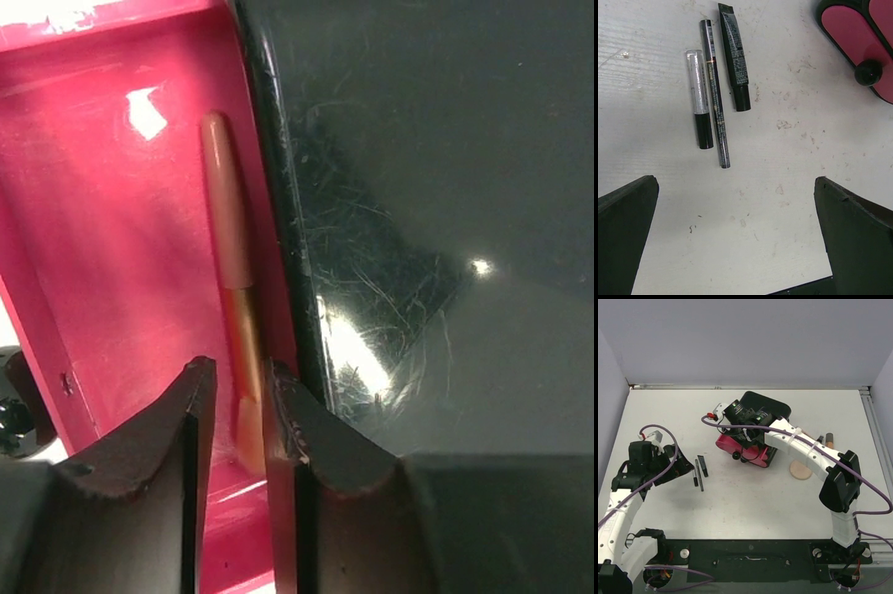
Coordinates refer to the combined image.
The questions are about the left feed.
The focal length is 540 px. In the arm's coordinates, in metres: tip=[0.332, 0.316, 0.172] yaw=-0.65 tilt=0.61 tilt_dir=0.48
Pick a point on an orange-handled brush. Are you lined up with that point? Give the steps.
Orange-handled brush: pixel (231, 237)
Where the gripper would land if lowered vertically: (216, 333)
Gap right in the picture ≈ 0.004 m
Gap up in the picture ≈ 0.032 m
Picture right, in the arm's axes = (cos(yaw), sin(yaw)) = (cos(-0.65), sin(-0.65)) = (0.796, -0.605)
Picture up, in the arm's axes = (-sin(yaw), cos(yaw)) = (0.605, 0.796)
Move = gap right · picture right + gap up · picture up = 0.004 · (0.796, -0.605) + 0.032 · (0.605, 0.796) = (0.023, 0.023) m
Target = tip + move = (0.332, 0.316) + (0.023, 0.023) = (0.355, 0.339) m
Distance to move = √(0.023² + 0.023²) = 0.033 m
Lined up (within 0.02 m)? 0.033 ≥ 0.02, so no
